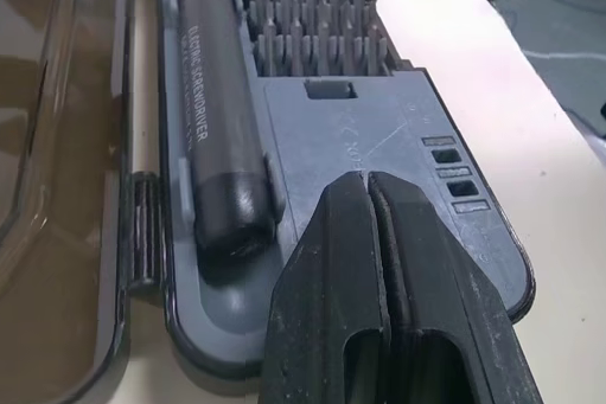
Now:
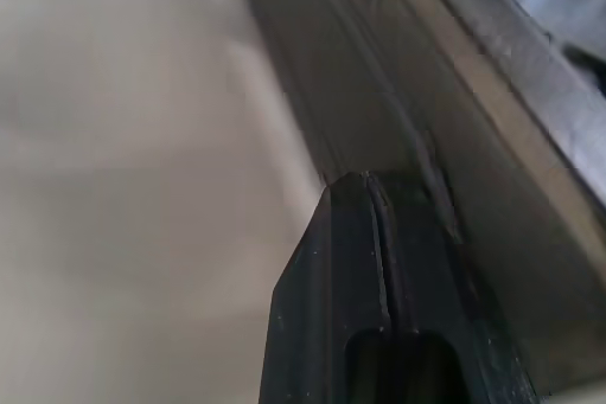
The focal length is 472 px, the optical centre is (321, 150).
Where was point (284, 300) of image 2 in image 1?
on the gripper
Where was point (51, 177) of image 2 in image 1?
out of view
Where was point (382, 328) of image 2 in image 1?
on the gripper
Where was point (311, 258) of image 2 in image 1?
on the gripper
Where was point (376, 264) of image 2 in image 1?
on the gripper
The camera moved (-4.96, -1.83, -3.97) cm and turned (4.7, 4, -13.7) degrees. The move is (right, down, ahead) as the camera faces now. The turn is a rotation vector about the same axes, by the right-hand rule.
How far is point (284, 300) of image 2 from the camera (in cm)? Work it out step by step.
In image 1: it moves with the camera, so can't triangulate
Depth: about 6.2 cm
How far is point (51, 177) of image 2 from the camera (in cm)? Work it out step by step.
In image 1: out of view, so can't triangulate
Depth: about 12.1 cm
